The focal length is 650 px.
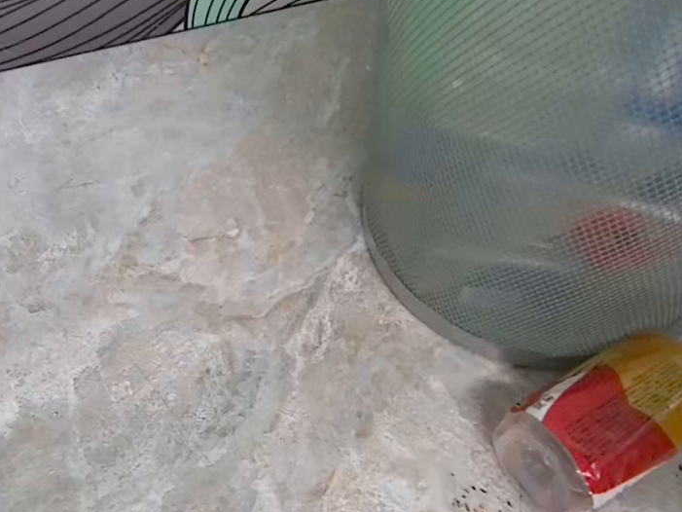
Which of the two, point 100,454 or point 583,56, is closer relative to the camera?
point 583,56

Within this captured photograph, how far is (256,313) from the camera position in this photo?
15.86 inches

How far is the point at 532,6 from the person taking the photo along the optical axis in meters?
0.245

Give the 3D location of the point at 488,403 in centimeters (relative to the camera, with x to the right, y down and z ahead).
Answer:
(8.1, 8.1, 38.5)

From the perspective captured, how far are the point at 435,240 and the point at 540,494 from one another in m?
0.132

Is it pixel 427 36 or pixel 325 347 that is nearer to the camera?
pixel 427 36

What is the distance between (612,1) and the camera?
0.232 m

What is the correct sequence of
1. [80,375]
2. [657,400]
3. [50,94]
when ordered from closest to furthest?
[657,400] → [80,375] → [50,94]

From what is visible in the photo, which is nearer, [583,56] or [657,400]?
[583,56]

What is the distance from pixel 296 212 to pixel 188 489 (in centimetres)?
19.1

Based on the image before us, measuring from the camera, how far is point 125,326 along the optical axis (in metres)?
0.389

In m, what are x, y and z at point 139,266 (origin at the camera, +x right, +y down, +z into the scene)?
(-0.134, 0.007, 0.415)

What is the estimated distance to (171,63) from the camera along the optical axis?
528mm

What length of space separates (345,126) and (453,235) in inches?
7.23

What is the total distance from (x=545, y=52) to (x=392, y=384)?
19.4 cm

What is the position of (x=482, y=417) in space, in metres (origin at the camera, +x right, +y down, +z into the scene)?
(0.076, 0.087, 0.380)

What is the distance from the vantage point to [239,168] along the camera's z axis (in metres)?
0.470

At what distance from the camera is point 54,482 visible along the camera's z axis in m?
0.330

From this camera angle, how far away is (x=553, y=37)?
0.818ft

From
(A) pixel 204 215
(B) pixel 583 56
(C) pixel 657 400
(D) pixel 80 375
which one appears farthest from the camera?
(A) pixel 204 215

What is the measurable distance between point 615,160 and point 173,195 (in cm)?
28.3

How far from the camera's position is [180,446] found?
0.350 meters

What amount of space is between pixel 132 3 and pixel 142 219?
0.207 meters
